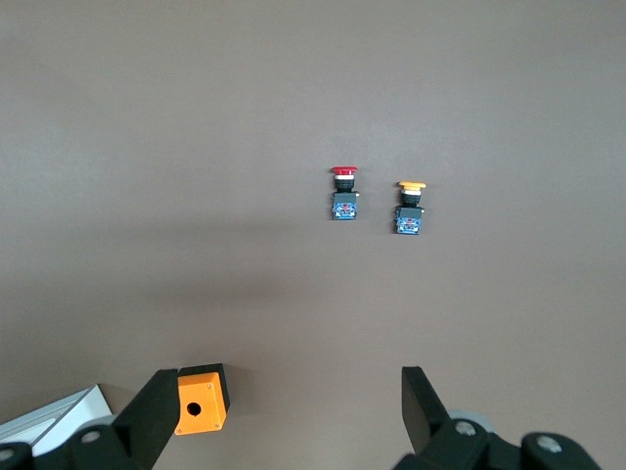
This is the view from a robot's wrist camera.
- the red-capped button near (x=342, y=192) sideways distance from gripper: right 6 cm
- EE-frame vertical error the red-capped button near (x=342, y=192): up 8 cm
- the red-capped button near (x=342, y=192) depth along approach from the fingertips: 41 cm
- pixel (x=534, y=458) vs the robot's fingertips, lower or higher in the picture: lower
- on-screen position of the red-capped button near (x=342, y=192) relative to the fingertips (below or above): above
